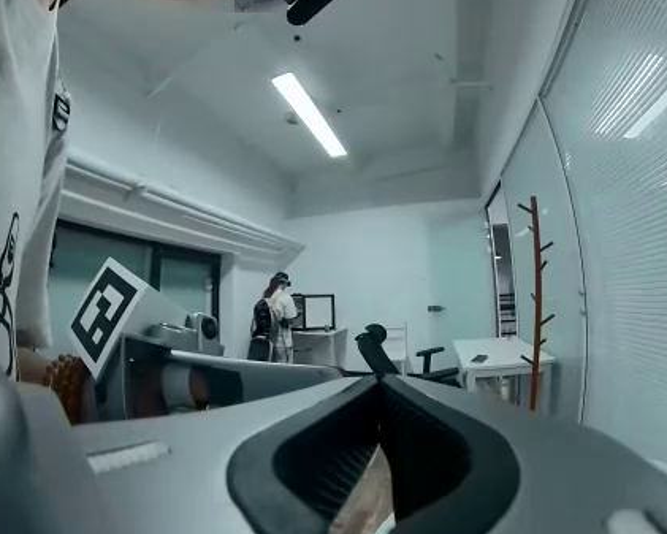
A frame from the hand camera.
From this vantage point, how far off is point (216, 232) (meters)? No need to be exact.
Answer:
2.91 meters or so.
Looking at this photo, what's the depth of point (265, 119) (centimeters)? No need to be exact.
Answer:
Around 283 centimeters.
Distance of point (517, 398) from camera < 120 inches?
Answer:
yes
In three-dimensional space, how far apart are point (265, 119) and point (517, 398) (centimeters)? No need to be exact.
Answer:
Looks like 422 centimeters.
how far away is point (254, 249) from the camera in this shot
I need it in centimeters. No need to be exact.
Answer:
Roughly 355 centimeters from the viewpoint.
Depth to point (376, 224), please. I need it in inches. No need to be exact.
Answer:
Depth: 139 inches.
